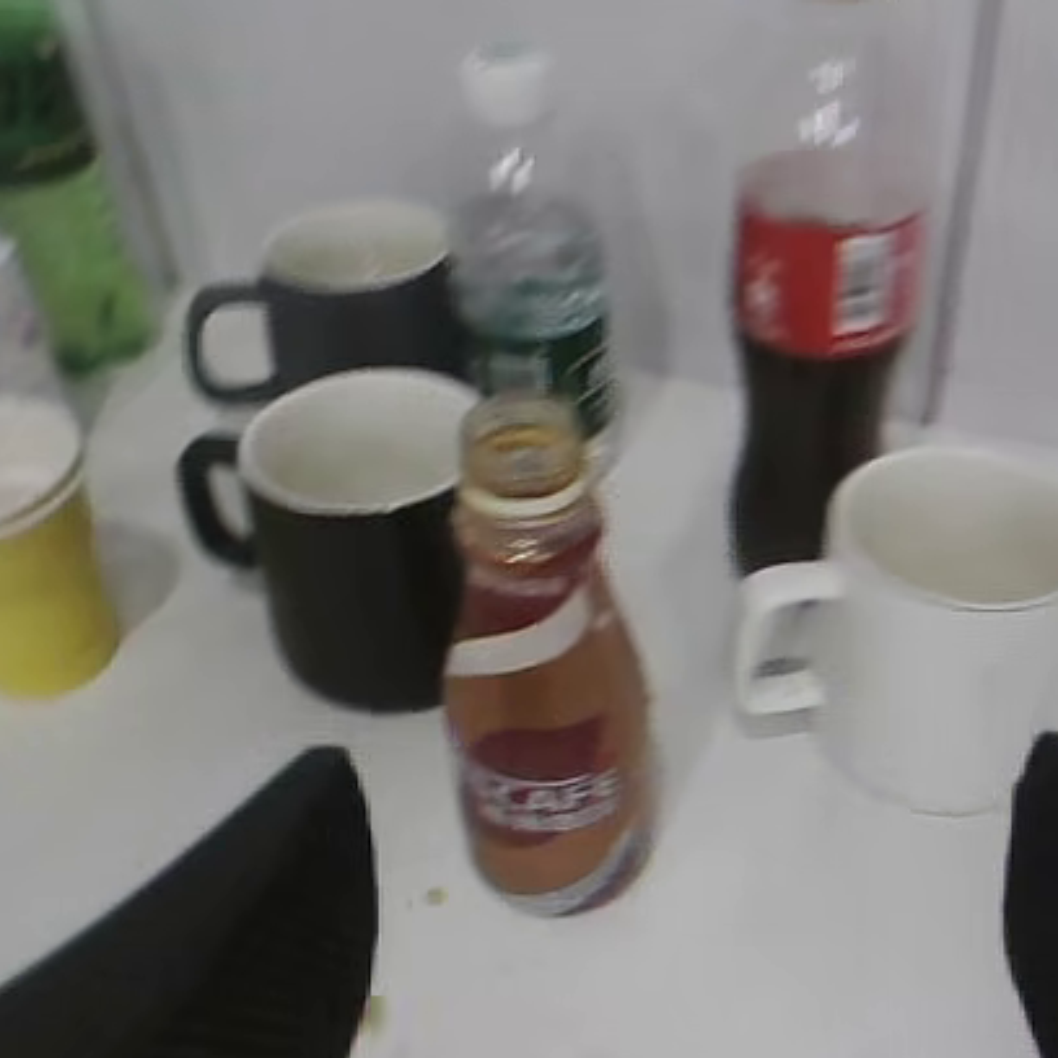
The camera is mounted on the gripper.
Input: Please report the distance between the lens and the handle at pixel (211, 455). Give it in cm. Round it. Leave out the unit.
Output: 43
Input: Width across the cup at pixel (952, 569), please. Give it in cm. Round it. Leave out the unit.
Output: 9
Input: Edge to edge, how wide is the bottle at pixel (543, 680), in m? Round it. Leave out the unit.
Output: 0.04
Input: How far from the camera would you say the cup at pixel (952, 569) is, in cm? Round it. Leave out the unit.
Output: 39
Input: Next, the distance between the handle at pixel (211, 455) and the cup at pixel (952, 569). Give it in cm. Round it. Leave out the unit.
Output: 25
